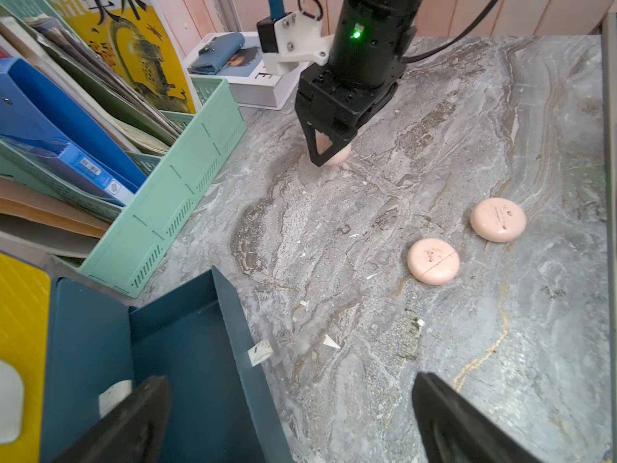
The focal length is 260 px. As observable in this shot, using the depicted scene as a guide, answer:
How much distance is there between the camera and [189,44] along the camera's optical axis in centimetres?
58.4

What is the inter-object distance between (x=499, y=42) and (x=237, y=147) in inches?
18.04

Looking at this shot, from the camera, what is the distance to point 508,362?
24.2 centimetres

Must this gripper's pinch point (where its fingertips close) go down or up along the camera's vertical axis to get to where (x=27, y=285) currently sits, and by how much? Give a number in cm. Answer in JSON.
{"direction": "up", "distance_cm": 1.8}

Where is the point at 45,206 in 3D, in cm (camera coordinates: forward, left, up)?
(25.1, 27.4, 2.5)

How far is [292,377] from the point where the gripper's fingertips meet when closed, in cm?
19.0

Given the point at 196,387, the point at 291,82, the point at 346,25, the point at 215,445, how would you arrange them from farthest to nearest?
the point at 291,82 → the point at 196,387 → the point at 215,445 → the point at 346,25

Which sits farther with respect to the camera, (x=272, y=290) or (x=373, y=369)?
(x=272, y=290)

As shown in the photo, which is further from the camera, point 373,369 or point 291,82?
point 291,82

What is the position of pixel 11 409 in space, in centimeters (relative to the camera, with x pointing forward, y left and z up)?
(11.7, 14.8, -8.3)

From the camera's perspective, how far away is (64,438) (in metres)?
0.136

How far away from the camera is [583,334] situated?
0.245 metres

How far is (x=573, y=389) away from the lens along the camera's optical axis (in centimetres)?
22.8

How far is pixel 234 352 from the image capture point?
0.212m

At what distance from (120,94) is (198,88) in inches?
5.56

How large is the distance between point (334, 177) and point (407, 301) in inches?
7.18

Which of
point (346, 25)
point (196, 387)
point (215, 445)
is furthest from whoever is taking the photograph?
point (196, 387)

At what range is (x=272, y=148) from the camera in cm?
42.7

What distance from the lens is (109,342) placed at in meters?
0.200

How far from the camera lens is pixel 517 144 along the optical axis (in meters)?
0.350

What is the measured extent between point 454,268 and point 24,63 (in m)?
0.437

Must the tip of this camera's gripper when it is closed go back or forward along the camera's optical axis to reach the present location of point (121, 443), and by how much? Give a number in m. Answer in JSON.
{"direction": "back", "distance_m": 0.028}

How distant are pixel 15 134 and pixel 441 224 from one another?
48.7 cm

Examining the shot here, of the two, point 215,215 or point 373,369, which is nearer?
point 373,369

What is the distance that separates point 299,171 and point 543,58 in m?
0.393

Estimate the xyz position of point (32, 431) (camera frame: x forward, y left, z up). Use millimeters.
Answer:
(124, 146, -99)

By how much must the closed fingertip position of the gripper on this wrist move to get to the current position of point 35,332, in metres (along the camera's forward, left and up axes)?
(0.056, 0.166, -0.007)
